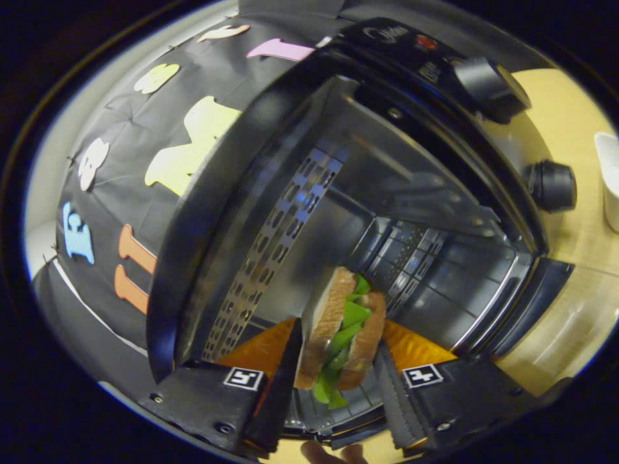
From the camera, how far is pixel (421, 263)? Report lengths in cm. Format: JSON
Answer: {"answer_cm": 17.2}
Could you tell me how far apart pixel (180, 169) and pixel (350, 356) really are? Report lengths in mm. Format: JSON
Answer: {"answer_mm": 620}
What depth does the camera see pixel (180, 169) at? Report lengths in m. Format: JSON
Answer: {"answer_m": 0.481}
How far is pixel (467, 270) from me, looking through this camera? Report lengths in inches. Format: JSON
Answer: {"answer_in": 4.8}
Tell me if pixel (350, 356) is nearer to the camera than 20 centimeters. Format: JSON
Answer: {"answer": true}
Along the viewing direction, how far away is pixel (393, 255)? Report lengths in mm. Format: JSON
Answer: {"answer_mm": 217}
